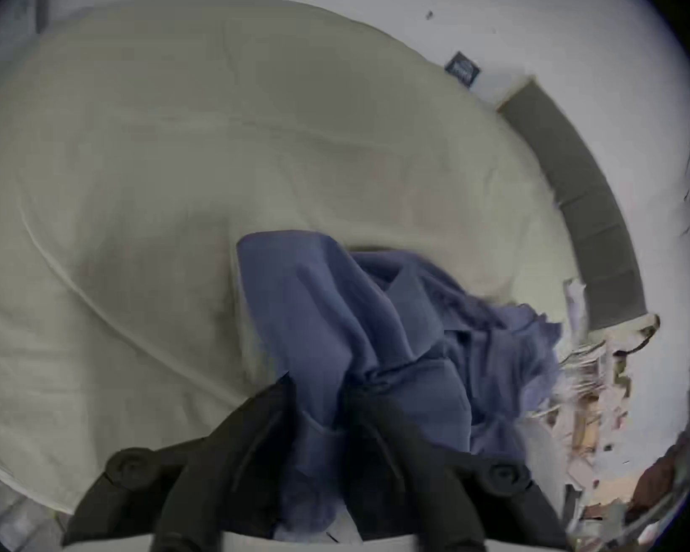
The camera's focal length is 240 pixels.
Q1. What's the z-distance of the point at (337, 239) from the camera? Tell me briefly.
A1. The point at (337, 239) sits about 16.7 cm away.

Q2. From this vantage point, how far off is the point at (118, 345)? Tell me briefly.
A2. Roughly 8.2 cm.

Q3. Under 6 cm from the camera, the point at (282, 299)?
A3. No.

Q4. Range to the point at (489, 278)? Tell me briefly.
A4. Depth: 27.1 cm.

